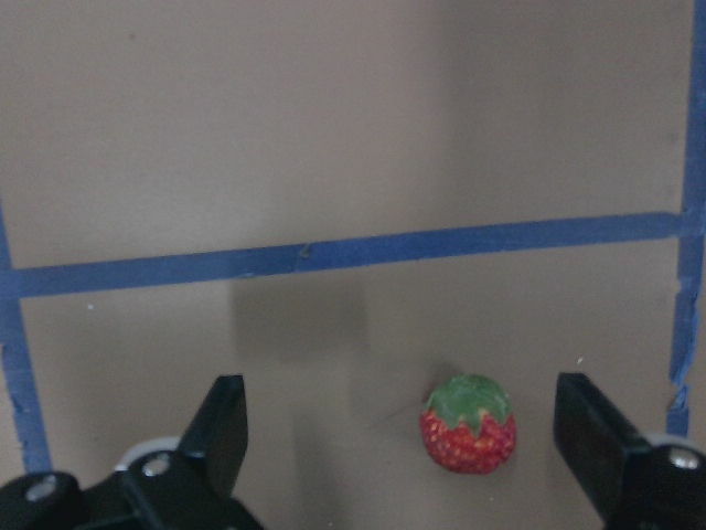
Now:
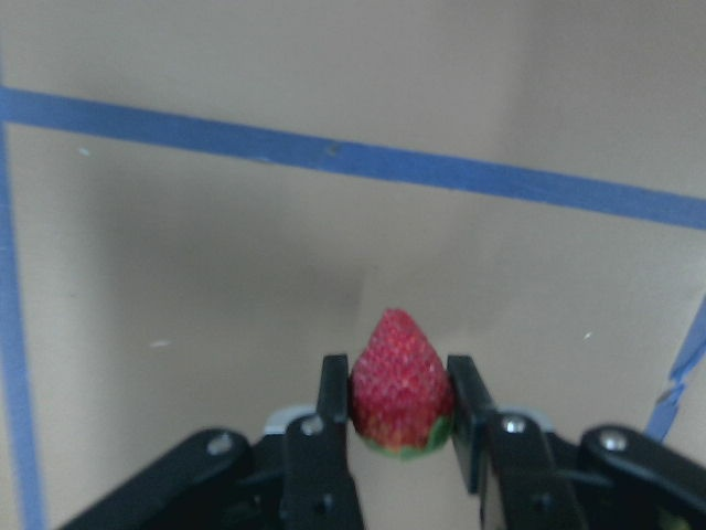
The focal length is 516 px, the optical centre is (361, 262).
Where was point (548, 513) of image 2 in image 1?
on the gripper
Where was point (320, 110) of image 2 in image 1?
[287, 222]
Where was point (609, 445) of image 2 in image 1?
on the gripper
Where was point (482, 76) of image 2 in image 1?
[417, 160]
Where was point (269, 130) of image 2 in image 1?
[247, 249]
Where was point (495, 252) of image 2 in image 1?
[473, 305]
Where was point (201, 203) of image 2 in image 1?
[201, 326]
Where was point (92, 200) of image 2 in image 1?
[104, 347]
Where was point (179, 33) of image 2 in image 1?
[153, 189]
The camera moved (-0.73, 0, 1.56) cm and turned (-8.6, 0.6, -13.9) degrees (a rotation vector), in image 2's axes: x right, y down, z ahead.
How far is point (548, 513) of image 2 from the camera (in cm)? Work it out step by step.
Same point in image 1: it moves with the camera, so can't triangulate
Estimated depth ≈ 7.8 cm
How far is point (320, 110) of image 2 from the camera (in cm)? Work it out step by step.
Same point in image 1: (287, 222)
Lens distortion: small
Without the rotation = (287, 222) rotated by (8.6, -0.6, 13.9) degrees = (301, 125)
Disparity in x = 301 - 320 = -19 px
Pixels from centre = 301 - 361 = -60 px
Depth = (focal length × move right - pixels from centre × move ahead) / disparity = (516 × (-0.73) - (-60) × 1.56) / (-19) = (-376.68 - (-93.6)) / (-19) = -283.08 / (-19) = 14.9 cm
